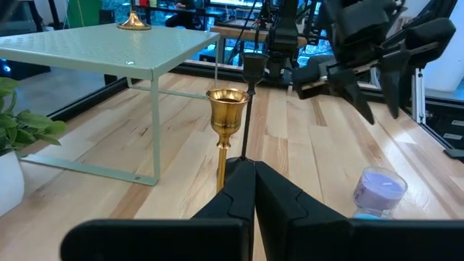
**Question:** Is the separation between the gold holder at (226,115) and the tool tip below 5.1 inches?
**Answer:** Yep.

